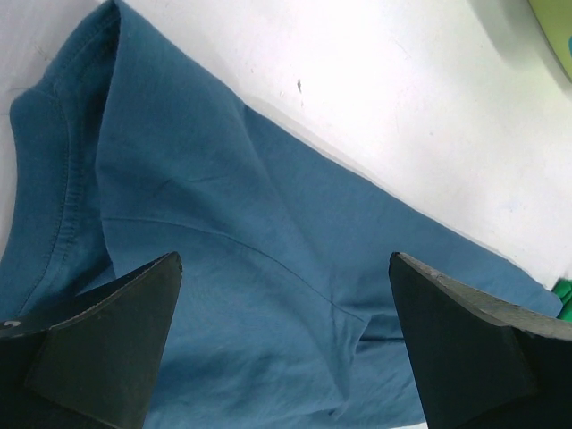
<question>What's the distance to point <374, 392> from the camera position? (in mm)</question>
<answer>355</answer>
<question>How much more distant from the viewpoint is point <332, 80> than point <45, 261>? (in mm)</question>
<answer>57</answer>
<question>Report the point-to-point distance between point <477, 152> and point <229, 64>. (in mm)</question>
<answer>250</answer>
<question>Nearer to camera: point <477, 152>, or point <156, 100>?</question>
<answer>point <156, 100></answer>
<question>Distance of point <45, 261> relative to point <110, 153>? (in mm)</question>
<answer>60</answer>
